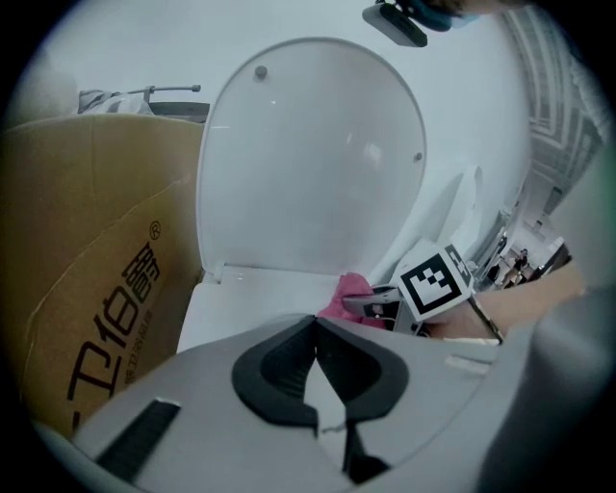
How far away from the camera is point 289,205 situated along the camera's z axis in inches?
8.23

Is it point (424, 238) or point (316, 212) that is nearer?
point (316, 212)

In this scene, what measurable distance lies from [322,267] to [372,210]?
0.147m

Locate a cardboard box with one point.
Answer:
(87, 280)

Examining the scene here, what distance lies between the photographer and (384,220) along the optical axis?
0.263m

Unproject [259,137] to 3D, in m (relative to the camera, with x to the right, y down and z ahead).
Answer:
(-0.062, -0.133, 0.150)

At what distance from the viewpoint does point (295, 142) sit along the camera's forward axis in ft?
0.536

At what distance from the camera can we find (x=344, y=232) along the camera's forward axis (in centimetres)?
25.8

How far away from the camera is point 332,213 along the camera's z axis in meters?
0.232

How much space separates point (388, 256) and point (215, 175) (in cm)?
81.7

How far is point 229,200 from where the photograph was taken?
0.182 meters

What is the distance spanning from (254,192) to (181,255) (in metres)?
0.294

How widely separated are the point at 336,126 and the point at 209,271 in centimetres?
31.1

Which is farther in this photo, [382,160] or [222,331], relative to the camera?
[382,160]

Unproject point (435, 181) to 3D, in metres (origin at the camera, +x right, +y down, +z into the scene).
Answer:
(0.583, -0.296, 0.521)

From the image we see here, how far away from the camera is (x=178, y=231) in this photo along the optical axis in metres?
0.273

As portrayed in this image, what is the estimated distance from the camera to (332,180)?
203mm

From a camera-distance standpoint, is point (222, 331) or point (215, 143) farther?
point (222, 331)
